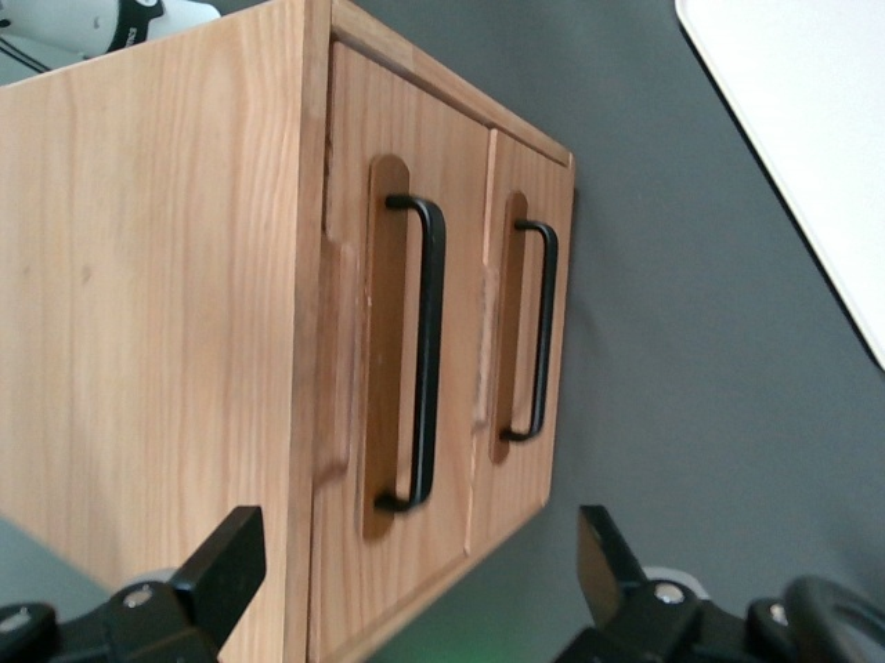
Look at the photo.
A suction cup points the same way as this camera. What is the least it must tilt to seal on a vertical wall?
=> 57 deg
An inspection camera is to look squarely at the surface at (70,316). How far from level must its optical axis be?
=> 90 deg
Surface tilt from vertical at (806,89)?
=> 88 deg
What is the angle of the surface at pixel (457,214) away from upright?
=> 1 deg
